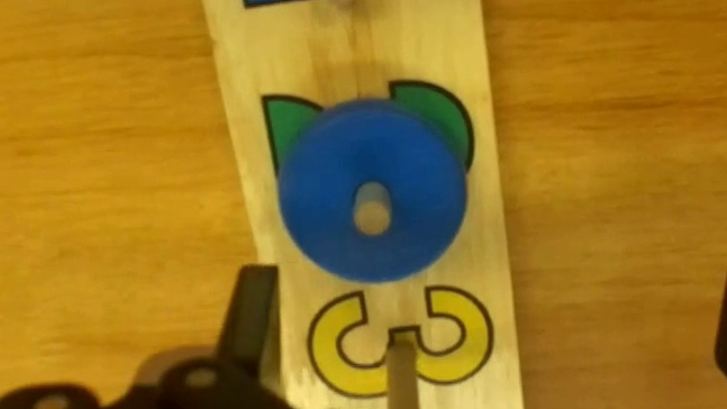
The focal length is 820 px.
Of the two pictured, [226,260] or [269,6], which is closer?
[269,6]

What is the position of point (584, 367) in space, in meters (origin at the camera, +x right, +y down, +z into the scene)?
(0.053, 0.039, 0.199)

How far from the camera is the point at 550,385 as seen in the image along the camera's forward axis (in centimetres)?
20.1

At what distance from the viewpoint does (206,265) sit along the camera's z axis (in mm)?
192

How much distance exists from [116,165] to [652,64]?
118 mm

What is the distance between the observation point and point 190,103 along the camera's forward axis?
0.587ft

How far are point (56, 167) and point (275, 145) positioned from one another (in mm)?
51

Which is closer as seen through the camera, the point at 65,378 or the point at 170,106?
the point at 170,106

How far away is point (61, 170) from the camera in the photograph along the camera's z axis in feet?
0.61

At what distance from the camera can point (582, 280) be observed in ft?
0.63

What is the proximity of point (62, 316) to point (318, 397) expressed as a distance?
0.06 m

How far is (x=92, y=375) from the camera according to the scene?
0.20 metres

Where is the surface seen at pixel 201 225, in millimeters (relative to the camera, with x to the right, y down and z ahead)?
(-37, 5, 188)

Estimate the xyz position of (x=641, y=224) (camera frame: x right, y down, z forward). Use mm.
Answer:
(63, 4, 186)

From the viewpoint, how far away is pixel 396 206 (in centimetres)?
16.6

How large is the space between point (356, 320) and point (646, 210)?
0.07 meters

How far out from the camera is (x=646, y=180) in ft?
0.60

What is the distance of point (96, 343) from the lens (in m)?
0.20

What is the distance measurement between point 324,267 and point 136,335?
5.7 centimetres
